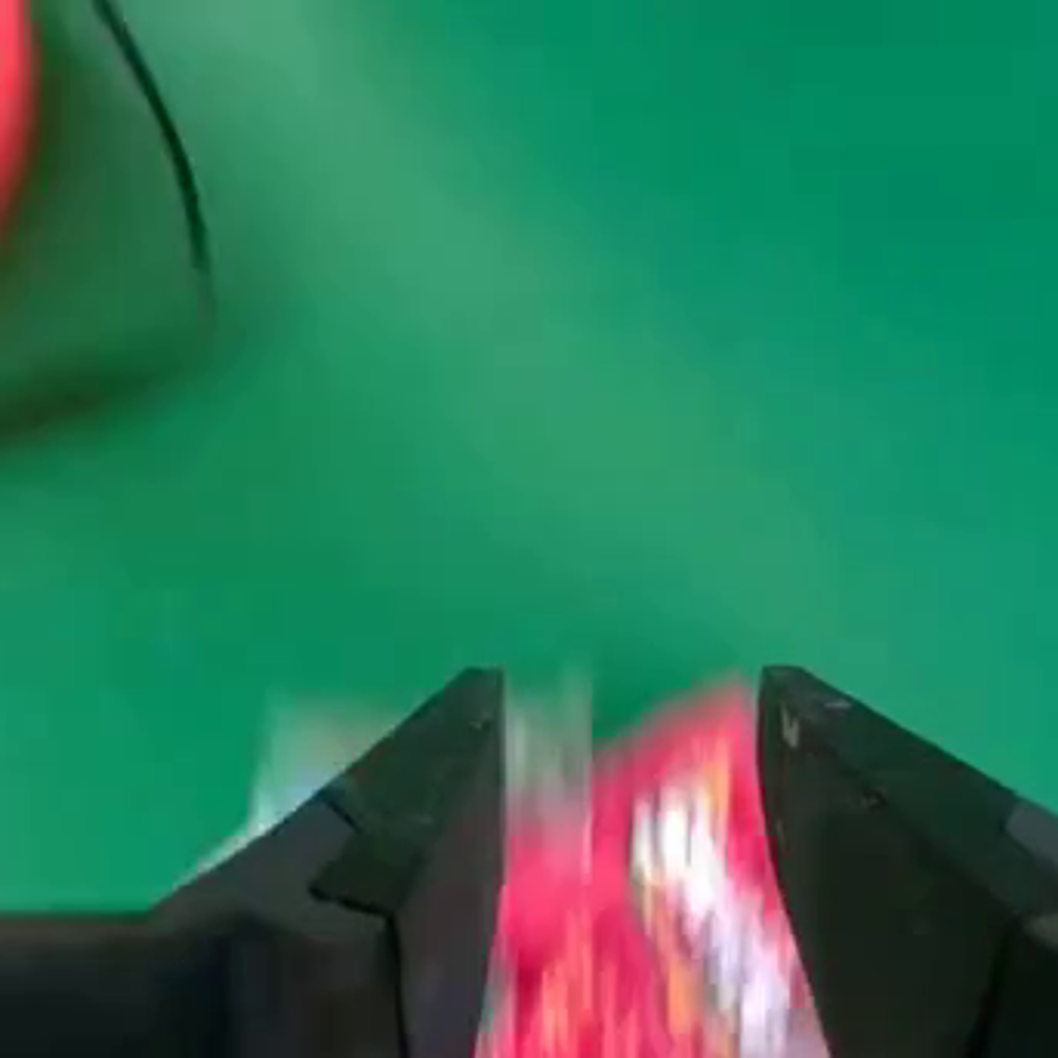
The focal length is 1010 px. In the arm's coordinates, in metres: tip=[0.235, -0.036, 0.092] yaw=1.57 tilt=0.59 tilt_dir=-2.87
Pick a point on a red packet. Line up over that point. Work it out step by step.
Red packet: pixel (633, 905)
Going straight down, the gripper lands at: (672, 735)
Error right in the picture ≈ -0.008 m
Error up in the picture ≈ -0.031 m
Picture right, in the arm's axes = (cos(yaw), sin(yaw)) = (cos(1.57), sin(1.57)) = (0.001, 1.000)
Picture up, in the arm's axes = (-sin(yaw), cos(yaw)) = (-1.000, 0.001)
Move = error right * picture right + error up * picture up = -0.008 * (0.001, 1.000) + (-0.031) * (-1.000, 0.001) = (0.031, -0.008) m
Target = tip + move = (0.235, -0.036) + (0.031, -0.008) = (0.266, -0.044) m
Distance to move = sqrt(0.031^2 + (-0.008)^2) = 0.032 m
Already lined up (within 0.02 m)? 0.032 >= 0.02, so no
